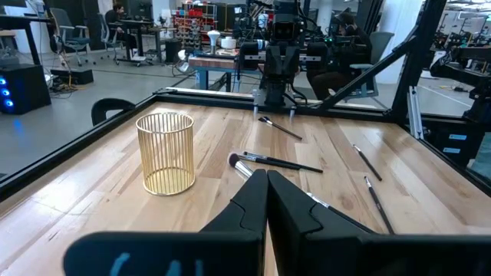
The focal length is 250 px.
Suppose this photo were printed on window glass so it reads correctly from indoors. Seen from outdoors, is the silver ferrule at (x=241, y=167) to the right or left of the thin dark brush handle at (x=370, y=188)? right
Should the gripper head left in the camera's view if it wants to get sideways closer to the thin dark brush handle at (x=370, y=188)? no
